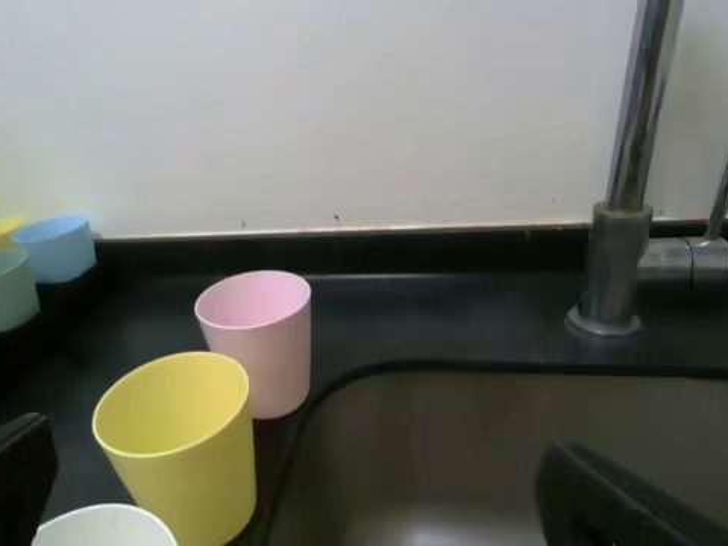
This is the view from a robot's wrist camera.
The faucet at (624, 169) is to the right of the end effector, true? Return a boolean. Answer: true
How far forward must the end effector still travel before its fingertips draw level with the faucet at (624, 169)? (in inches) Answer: Estimated 10.5in.
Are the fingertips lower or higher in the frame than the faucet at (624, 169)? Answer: The fingertips are lower in the frame.
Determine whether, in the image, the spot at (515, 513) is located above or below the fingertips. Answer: The spot at (515, 513) appears below the fingertips in the image.
